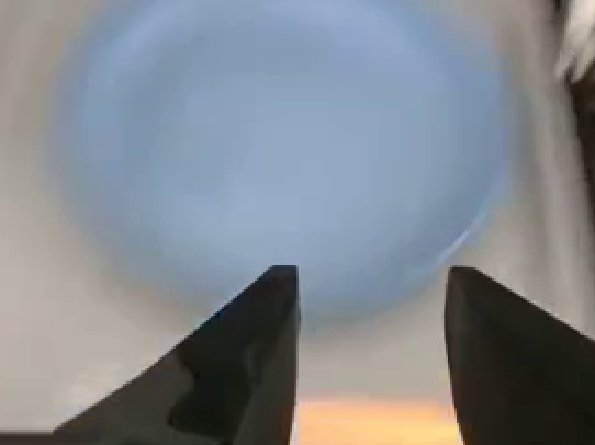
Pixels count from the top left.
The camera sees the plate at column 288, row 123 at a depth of 42.0 centimetres.
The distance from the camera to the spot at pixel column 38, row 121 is 40.6 centimetres.
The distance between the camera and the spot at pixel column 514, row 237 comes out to 39.0 centimetres.
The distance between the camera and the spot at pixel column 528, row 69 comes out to 44.5 centimetres.
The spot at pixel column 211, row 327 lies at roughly 8.2 centimetres from the camera.
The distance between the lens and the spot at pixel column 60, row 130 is 40.3 centimetres.
